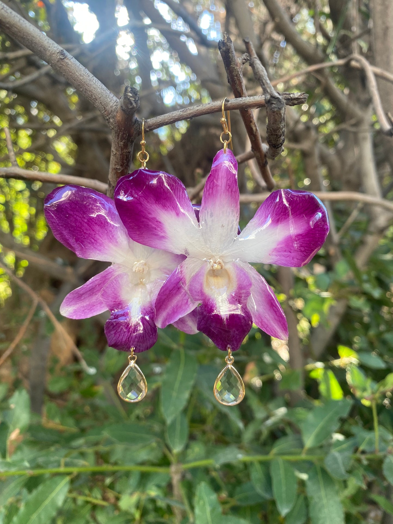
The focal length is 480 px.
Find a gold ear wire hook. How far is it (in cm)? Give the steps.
Location: (225, 127)
Edges: (225, 97), (226, 152)
Apparent size = √((226 − 225)² + (152 − 97)²) = 55 px
Actual size ≈ 1.8 cm
Depth = focal length × actual size / apparent size = 480 × 1.8 / 55 = 15.7 cm
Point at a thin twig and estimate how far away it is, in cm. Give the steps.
Location: (217, 108)
Edges: (135, 124), (306, 94)
Apparent size = √((306 − 135)² + (124 − 94)²) = 174 px
Actual size ≈ 5.2 cm
Depth = focal length × actual size / apparent size = 480 × 5.2 / 174 = 14.3 cm
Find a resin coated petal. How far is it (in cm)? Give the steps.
Location: (221, 204)
Edges: (217, 252), (227, 149)
Apparent size = √((227 − 217)² + (252 − 149)²) = 103 px
Actual size ≈ 3.2 cm
Depth = focal length × actual size / apparent size = 480 × 3.2 / 103 = 14.9 cm
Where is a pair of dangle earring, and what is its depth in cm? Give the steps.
Location: (228, 374)
Edges: (140, 400), (224, 98)
Apparent size = √((224 − 140)² + (400 − 98)²) = 313 px
Actual size ≈ 10.1 cm
Depth = focal length × actual size / apparent size = 480 × 10.1 / 313 = 15.5 cm
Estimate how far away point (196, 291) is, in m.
0.151
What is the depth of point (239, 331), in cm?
14.5
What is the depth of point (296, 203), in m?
0.142
